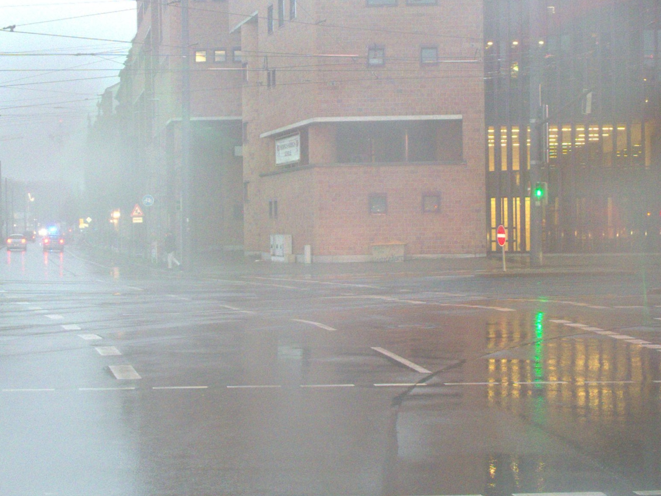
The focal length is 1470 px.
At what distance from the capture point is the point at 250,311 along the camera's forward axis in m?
27.8

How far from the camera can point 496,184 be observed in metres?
66.4

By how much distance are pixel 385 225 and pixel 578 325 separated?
4455 centimetres

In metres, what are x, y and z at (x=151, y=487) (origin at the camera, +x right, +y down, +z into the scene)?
(-1.04, 1.39, 8.60)

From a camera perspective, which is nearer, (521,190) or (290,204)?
(521,190)

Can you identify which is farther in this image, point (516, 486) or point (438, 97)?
point (438, 97)

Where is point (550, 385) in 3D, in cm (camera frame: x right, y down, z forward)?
(213, 132, 1425)

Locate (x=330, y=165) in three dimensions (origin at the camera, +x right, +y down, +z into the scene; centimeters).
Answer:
(-1, -371, 6679)

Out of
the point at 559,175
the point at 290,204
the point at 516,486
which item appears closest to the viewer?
the point at 516,486

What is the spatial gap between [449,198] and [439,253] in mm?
2848

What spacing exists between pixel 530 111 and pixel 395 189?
276 inches

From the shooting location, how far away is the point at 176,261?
260ft

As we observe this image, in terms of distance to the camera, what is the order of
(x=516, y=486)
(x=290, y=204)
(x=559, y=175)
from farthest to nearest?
1. (x=290, y=204)
2. (x=559, y=175)
3. (x=516, y=486)

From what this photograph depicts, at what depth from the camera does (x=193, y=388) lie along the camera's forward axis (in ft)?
46.0

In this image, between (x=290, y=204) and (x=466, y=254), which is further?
(x=290, y=204)

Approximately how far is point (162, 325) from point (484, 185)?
21.5m

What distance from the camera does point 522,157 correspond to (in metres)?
66.3

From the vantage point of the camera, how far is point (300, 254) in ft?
231

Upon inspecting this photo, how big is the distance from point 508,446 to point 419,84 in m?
57.0

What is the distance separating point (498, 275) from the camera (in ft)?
138

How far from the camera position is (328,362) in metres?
68.5

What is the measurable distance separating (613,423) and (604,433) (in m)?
0.49

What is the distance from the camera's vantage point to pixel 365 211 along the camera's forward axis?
219ft
